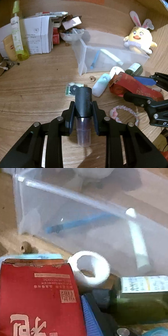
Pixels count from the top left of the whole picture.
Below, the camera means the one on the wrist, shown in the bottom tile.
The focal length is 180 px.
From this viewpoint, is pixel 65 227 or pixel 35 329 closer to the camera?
pixel 35 329

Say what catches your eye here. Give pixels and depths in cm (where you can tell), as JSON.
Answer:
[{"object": "blue pen", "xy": [76, 224], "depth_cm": 16.5}, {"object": "clear bin", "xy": [99, 214]}, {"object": "white ring", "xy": [89, 269]}, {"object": "green bottle", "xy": [146, 298], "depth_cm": 12.8}, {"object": "white stick", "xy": [138, 242], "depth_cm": 14.9}]

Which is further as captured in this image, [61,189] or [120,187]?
[120,187]

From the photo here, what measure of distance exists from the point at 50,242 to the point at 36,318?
11.9 centimetres

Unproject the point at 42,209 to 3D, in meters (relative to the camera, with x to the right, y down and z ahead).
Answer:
(-0.040, -0.042, 0.168)

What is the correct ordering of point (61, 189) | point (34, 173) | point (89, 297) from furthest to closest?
point (34, 173)
point (61, 189)
point (89, 297)

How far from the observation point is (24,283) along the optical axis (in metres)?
0.111

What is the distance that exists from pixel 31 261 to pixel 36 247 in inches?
2.69

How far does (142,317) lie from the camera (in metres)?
0.133

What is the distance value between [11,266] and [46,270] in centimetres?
2.6

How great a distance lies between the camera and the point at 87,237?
0.564 ft

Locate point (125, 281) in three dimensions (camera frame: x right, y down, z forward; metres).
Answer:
(0.034, 0.023, 0.137)

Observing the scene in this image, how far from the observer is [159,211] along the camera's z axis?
27.2cm

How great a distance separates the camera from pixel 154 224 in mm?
131

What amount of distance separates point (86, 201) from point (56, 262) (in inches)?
2.19

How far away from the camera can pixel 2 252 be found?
180 millimetres

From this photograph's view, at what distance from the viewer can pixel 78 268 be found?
0.528ft

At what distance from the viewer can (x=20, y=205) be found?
173 mm
